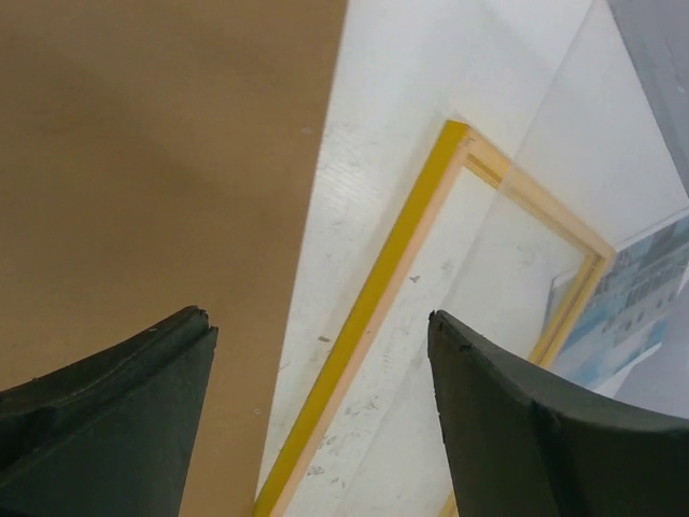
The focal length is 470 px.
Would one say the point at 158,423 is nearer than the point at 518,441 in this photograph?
No

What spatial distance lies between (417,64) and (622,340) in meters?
0.64

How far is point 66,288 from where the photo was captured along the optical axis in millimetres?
230

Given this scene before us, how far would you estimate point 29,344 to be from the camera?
0.754 feet

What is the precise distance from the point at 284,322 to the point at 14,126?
193 mm

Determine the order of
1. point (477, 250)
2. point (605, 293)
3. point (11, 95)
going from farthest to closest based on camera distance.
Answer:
point (605, 293) > point (477, 250) > point (11, 95)

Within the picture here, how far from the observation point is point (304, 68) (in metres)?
0.26

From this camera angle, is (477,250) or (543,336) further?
(543,336)

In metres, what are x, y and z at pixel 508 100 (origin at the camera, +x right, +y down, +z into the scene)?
(0.129, -0.125, 0.371)

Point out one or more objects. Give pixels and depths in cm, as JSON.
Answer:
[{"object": "brown board", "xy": [42, 162], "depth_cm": 20.3}]

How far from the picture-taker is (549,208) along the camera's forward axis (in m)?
0.46

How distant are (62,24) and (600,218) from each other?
21.17 inches

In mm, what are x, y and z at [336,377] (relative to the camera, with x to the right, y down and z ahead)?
(-7, 92, 359)

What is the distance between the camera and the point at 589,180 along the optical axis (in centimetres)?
48.8

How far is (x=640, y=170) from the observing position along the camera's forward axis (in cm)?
54.6

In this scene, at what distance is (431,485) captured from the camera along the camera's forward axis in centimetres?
55.3

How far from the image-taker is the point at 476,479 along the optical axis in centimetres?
9.8

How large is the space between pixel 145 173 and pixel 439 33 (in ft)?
0.68
